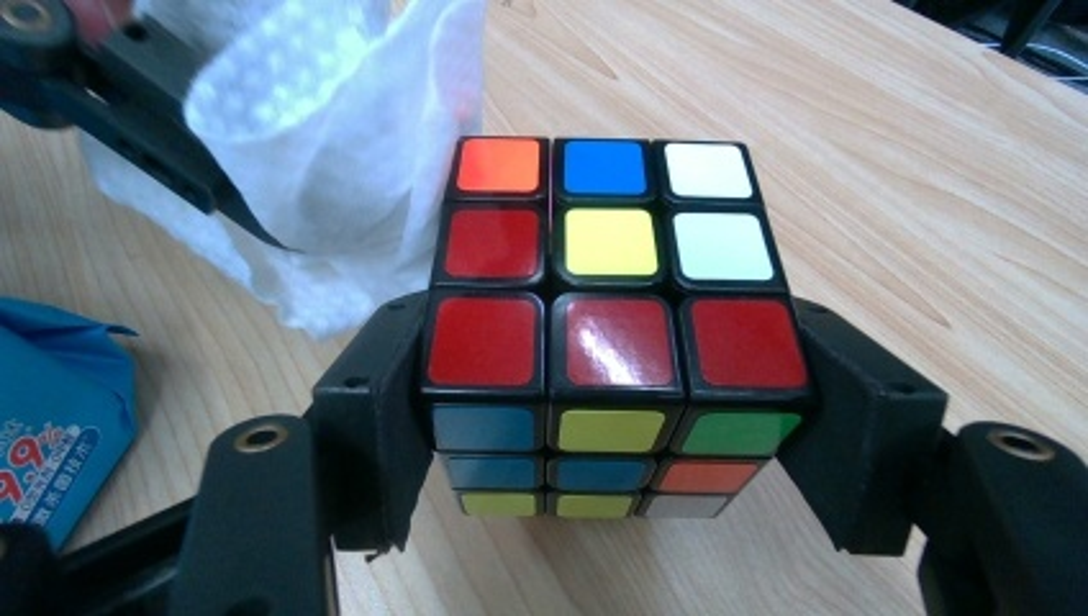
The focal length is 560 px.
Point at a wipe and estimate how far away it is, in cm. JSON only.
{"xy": [337, 91], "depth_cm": 8.0}
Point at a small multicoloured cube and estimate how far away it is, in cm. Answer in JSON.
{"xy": [617, 386], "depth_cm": 6.8}
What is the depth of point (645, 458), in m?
0.082
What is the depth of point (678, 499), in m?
0.097
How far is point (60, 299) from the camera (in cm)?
18.3
